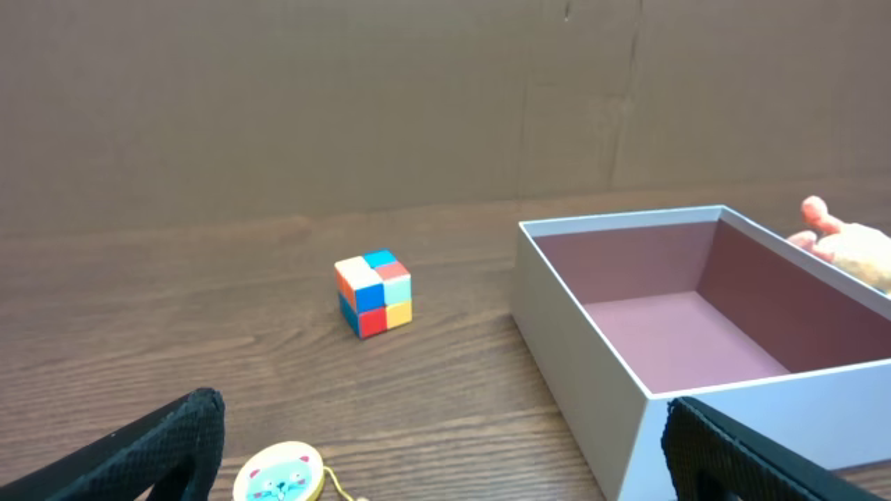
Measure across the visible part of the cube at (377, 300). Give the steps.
Physical span ≈ 6.7 cm
Endpoints: (365, 255), (386, 330)
Span in the image = √((386 - 365)² + (330 - 255)²) = 78 px
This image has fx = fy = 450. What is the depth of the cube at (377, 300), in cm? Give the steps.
Distance = focal length × physical span / span in the image = 450 × 6.7 / 78 = 38.7 cm
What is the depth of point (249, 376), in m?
0.34
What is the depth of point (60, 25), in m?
0.45
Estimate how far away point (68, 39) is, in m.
0.46
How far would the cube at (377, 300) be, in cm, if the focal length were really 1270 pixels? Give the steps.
Distance = focal length × physical span / span in the image = 1270 × 6.7 / 78 = 109.1 cm
